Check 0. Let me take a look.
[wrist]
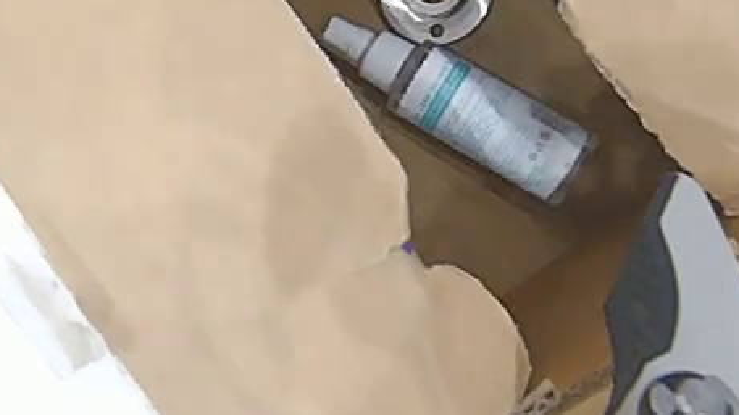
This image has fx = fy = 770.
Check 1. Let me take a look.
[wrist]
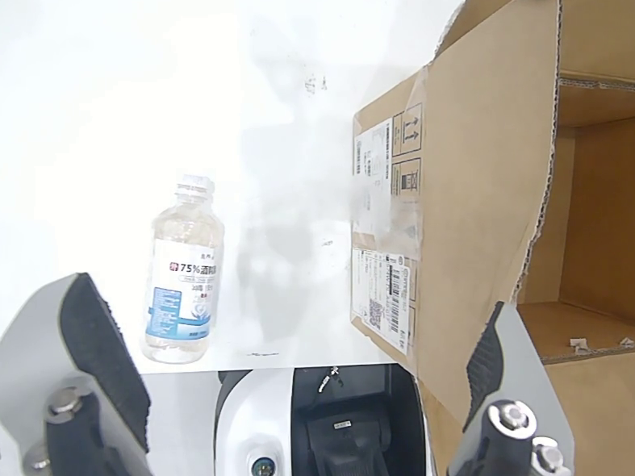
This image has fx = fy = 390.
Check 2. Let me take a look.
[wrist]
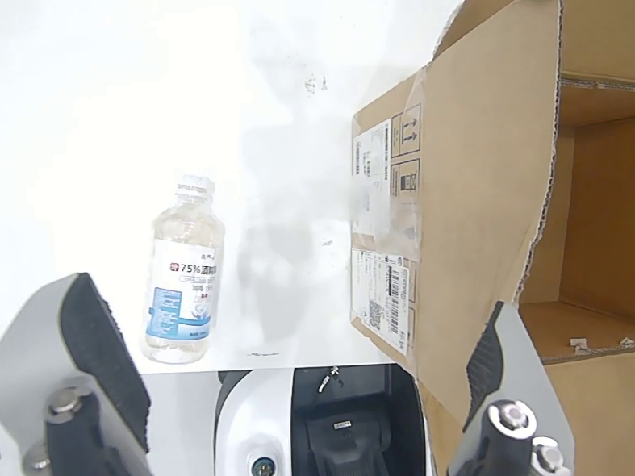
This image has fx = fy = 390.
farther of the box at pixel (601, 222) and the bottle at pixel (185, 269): the box
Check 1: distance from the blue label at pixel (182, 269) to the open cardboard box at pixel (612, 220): 48.0 cm
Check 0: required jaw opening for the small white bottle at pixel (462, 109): 4.0 cm
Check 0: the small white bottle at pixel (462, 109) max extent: 13.8 cm
